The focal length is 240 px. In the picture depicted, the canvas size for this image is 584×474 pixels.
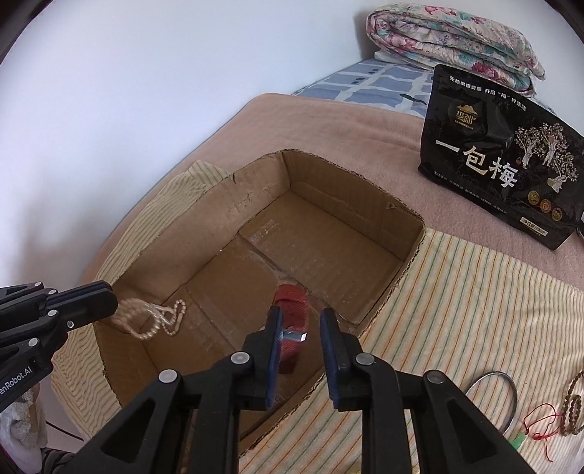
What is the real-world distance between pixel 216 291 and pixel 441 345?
21.0cm

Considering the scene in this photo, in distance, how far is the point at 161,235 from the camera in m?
0.194

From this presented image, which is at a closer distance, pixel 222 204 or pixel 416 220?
pixel 416 220

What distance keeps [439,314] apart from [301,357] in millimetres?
123

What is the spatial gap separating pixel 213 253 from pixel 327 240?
0.119m

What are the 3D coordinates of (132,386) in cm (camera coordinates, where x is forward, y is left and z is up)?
(13.3, 13.4, -12.1)

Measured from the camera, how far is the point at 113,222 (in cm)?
34.2

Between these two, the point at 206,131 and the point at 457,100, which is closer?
the point at 457,100

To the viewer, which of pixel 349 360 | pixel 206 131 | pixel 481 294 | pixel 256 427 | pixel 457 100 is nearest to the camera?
pixel 349 360

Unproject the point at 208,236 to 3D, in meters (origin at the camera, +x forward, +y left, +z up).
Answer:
(0.230, 0.085, 0.001)

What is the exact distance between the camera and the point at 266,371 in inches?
2.80

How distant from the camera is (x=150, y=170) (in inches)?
14.66

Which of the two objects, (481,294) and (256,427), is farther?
(481,294)

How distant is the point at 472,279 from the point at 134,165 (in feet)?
1.680

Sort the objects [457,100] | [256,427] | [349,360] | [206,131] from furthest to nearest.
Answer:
[206,131]
[457,100]
[256,427]
[349,360]

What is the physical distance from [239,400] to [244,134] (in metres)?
0.434

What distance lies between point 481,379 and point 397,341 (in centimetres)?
9.1

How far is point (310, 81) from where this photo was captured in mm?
622

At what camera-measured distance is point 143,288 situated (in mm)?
195

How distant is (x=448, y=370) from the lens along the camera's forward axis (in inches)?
5.35

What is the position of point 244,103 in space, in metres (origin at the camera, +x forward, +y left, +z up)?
(0.484, 0.111, 0.315)

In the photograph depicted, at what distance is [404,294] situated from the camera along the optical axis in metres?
0.186

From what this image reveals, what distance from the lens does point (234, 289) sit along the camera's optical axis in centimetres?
21.5
